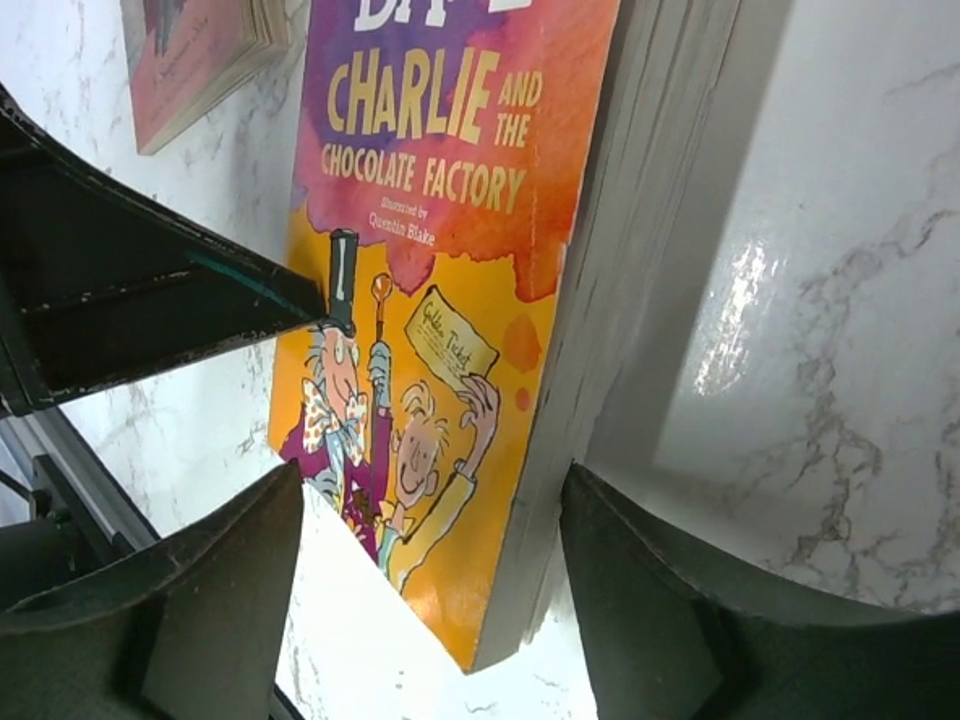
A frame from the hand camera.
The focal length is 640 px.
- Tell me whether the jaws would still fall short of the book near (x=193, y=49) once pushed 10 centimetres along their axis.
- Yes
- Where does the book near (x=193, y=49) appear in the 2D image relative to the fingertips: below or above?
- Above
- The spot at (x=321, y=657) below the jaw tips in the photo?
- Yes
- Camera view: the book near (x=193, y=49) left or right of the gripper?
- Left
